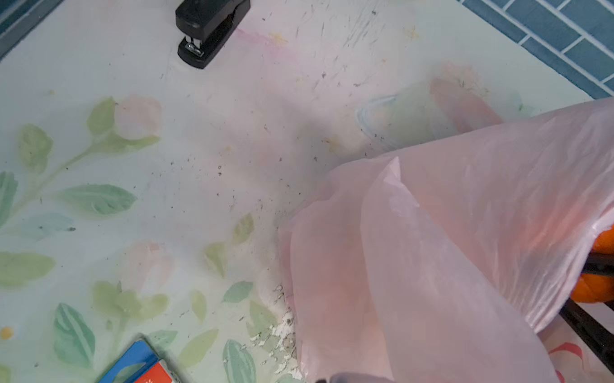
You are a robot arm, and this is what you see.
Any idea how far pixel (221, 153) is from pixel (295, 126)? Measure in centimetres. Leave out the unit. 8
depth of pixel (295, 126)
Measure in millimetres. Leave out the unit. 346
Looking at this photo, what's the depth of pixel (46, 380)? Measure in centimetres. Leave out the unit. 22
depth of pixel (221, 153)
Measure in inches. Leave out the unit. 12
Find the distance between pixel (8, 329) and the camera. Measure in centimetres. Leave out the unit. 23
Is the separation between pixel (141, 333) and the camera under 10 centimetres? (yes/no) no
